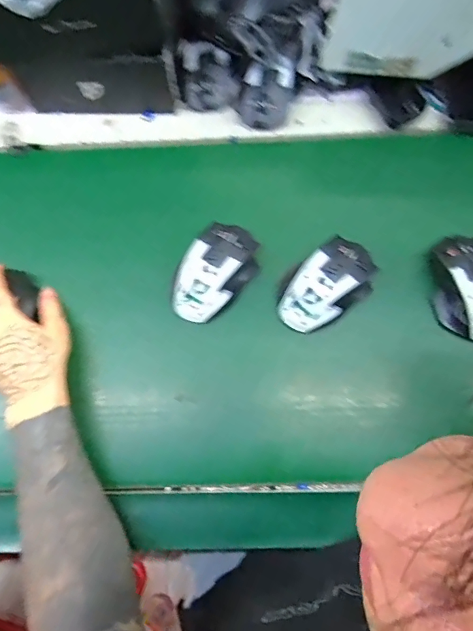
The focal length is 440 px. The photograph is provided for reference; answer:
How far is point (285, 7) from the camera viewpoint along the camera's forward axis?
532 millimetres

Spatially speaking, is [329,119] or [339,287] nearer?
[339,287]

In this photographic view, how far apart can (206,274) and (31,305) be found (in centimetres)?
20.1

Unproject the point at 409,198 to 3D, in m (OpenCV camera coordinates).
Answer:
(0.219, -0.149, 0.556)

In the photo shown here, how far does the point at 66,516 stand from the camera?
1.186 ft

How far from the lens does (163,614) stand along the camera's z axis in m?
0.977

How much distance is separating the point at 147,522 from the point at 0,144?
1.585 ft

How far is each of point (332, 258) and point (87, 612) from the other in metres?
0.381

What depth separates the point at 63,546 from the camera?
35.0 cm

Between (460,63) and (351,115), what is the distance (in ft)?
0.434

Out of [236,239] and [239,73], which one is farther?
[239,73]

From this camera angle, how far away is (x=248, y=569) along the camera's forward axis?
0.494 metres

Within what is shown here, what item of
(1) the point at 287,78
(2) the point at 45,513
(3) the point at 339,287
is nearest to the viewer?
(2) the point at 45,513

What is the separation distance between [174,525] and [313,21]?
59.2 cm

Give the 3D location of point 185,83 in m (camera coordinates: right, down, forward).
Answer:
(-0.063, -0.286, 0.540)

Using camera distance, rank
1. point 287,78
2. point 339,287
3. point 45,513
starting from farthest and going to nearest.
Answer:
point 287,78, point 339,287, point 45,513

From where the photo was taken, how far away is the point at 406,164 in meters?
0.553

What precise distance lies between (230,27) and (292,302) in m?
0.331

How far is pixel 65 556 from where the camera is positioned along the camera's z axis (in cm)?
34.7

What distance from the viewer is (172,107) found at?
0.559 meters

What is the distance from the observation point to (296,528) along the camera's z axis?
40.3 centimetres

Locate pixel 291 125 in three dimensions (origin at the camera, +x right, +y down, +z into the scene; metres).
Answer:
(0.068, -0.236, 0.544)
